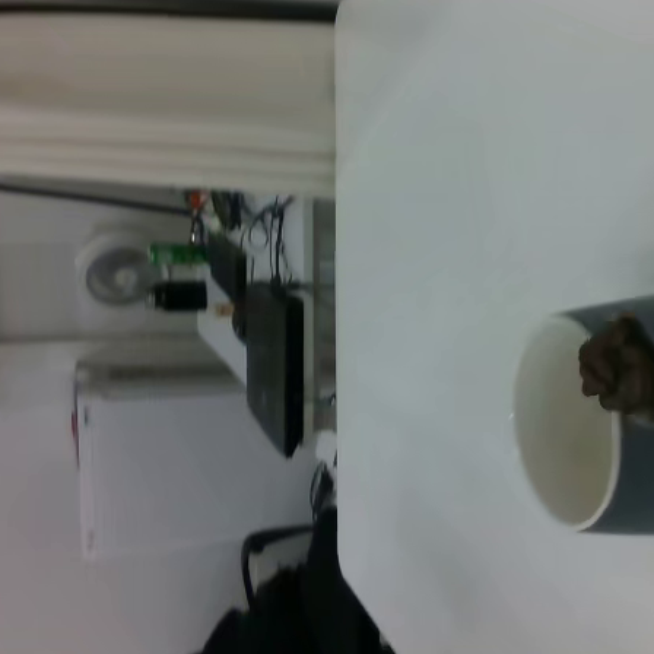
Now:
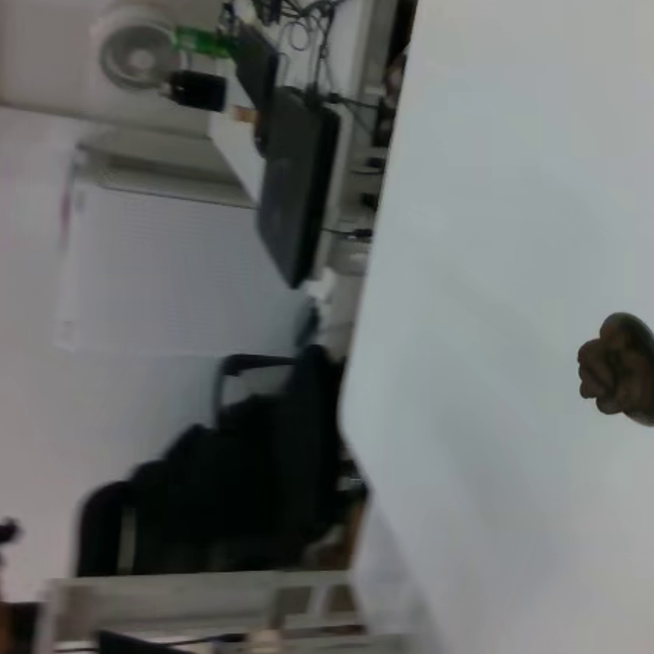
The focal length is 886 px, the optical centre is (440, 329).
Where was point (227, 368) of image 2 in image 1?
[249, 548]
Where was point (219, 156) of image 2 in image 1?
[208, 349]
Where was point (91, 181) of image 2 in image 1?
[94, 395]
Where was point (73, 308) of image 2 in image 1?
[94, 520]
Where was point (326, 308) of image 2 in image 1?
[334, 470]
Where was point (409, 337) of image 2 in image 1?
[377, 483]
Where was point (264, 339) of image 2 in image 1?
[280, 511]
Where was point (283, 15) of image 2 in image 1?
[243, 220]
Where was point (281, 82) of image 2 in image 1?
[250, 278]
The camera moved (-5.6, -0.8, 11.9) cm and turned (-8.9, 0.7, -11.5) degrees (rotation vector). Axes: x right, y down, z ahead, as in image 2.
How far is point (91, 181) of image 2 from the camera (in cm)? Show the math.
Match in image 1: (94, 395)
Lens distortion: small
With the camera's turn undone = (94, 395) rotated by (8.9, -0.7, 11.5) degrees = (87, 186)
Parallax in y = 186 - 181 = 5 px, too small to triangulate
Estimated depth ≈ 247.5 cm
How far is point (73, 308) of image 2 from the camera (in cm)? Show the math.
Match in image 1: (94, 520)
Lens distortion: small
With the camera's turn undone = (94, 520) rotated by (8.9, -0.7, 11.5) degrees = (70, 308)
Parallax in x = 70 - 73 = -3 px, too small to triangulate
Estimated depth ≈ 258.2 cm
